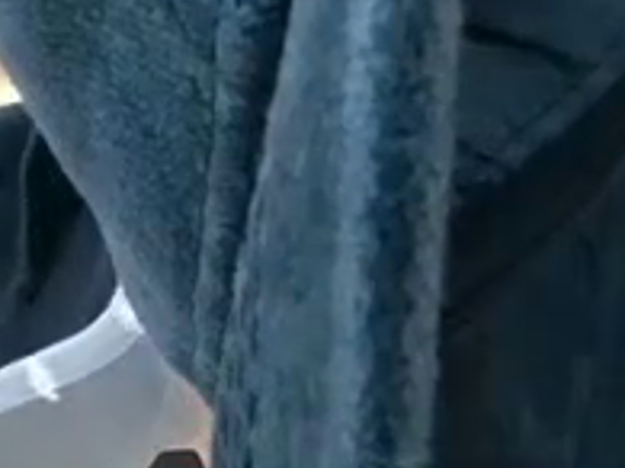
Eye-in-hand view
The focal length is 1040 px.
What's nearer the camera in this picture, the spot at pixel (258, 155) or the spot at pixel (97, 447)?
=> the spot at pixel (258, 155)
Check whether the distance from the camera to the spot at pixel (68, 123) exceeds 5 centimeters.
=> yes
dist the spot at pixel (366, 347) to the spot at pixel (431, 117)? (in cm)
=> 1.5 centimeters
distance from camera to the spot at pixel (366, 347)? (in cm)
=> 6.5 centimeters
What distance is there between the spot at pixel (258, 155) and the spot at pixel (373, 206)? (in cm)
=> 2.3 centimeters
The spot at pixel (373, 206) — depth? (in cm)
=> 6.6 centimeters
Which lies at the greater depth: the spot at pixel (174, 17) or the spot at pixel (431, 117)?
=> the spot at pixel (174, 17)
